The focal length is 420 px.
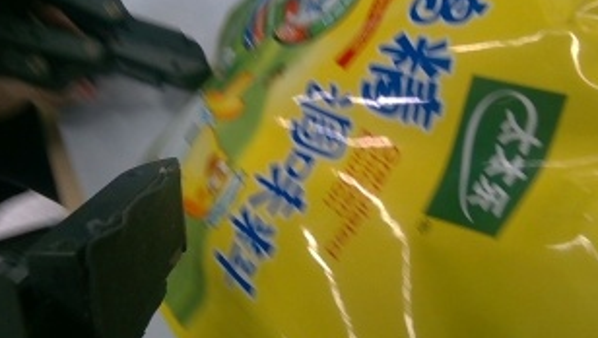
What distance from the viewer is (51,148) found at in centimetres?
26.3

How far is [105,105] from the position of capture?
0.816 feet

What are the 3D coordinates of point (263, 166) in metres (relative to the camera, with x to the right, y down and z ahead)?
(-0.010, -0.001, 0.121)

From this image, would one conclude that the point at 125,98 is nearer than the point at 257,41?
No

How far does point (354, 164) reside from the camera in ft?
0.346

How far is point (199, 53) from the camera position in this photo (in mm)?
183

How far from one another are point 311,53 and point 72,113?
0.199m

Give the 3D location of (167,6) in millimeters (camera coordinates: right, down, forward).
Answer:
(-80, -99, 260)

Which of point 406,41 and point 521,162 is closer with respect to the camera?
point 521,162

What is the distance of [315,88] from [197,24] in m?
0.140

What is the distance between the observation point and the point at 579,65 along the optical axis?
0.259 feet

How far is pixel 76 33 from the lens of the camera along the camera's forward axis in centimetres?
19.6

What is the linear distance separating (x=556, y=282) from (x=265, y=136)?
0.082 metres

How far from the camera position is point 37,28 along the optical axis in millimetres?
185

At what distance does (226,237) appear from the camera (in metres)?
0.123

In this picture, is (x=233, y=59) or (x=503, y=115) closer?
(x=503, y=115)

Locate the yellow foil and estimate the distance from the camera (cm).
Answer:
[517, 191], 8.1 cm

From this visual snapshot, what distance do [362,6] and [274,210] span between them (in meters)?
0.066
